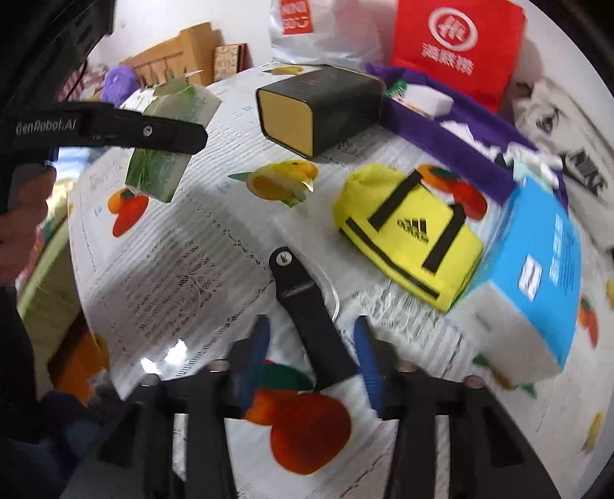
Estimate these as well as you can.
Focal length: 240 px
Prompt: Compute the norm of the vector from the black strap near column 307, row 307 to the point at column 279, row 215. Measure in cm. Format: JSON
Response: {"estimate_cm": 7.6}

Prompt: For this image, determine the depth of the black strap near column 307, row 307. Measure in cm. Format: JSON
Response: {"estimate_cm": 14.1}

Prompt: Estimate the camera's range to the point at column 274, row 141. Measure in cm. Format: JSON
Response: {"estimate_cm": 23.0}

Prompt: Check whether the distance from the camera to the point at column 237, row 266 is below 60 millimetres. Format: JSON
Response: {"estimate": false}

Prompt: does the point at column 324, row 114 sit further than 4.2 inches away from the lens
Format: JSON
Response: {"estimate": true}

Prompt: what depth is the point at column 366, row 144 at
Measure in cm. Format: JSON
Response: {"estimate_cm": 22.6}

